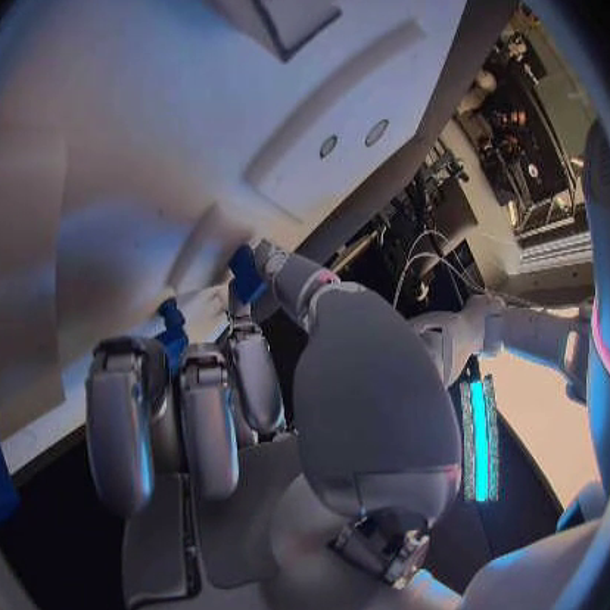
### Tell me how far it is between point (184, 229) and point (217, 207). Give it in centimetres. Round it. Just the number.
2

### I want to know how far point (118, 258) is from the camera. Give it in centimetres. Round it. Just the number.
6

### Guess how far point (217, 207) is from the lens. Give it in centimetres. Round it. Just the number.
9

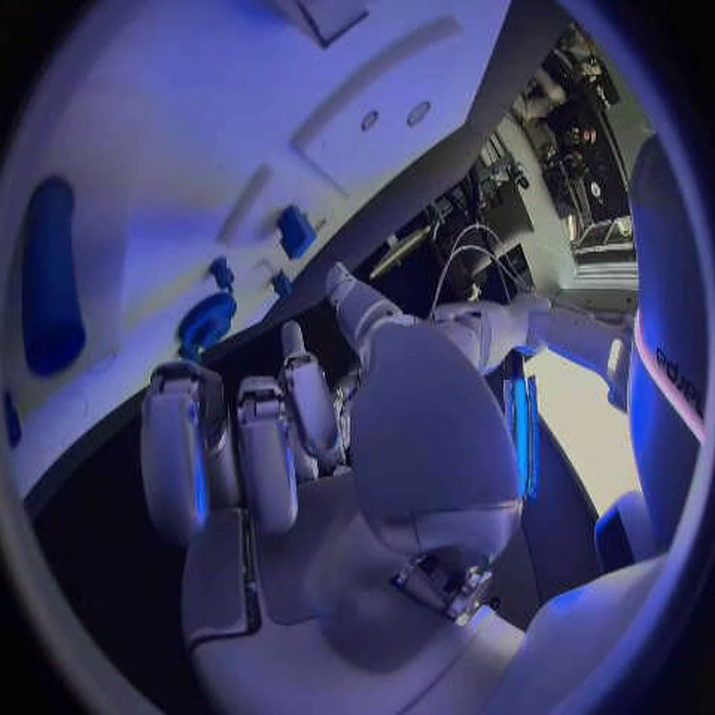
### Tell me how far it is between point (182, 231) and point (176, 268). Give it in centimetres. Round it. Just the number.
3

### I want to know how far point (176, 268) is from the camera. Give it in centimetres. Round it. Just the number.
9

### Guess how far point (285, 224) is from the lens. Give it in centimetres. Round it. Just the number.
13

